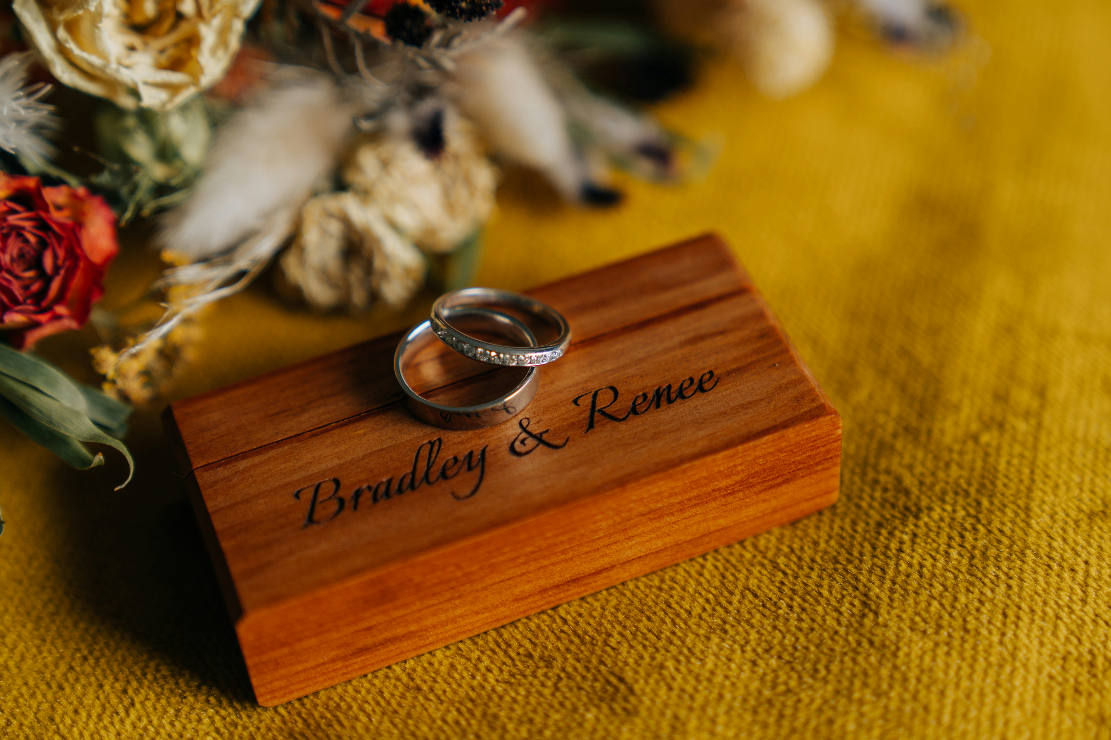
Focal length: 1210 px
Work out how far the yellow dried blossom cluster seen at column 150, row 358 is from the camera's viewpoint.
That's 21.1 centimeters.
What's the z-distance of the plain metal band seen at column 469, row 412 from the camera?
Maybe 18.2 centimeters.
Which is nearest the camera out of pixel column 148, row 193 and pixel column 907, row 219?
Pixel column 148, row 193 is closest.
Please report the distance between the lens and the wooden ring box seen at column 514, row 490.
It's roughly 17.8 centimeters from the lens.
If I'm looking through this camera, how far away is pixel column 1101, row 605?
18.8 centimeters.
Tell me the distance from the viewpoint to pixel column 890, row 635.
Depth: 18.6 centimeters.
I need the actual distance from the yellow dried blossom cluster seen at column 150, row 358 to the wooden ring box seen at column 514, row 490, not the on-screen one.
Roughly 7.5 centimeters in a straight line.
